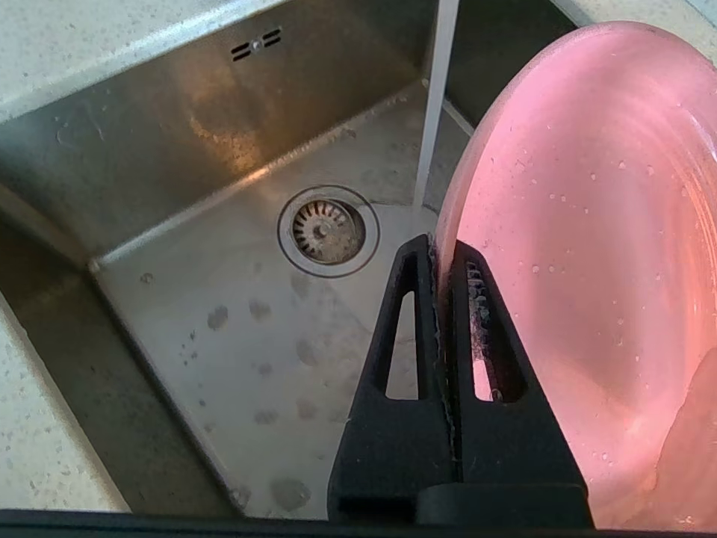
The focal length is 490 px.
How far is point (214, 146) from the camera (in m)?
0.506
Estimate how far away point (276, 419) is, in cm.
49.0
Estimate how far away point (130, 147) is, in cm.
43.8
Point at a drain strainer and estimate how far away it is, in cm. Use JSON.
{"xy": [329, 219], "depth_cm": 57.9}
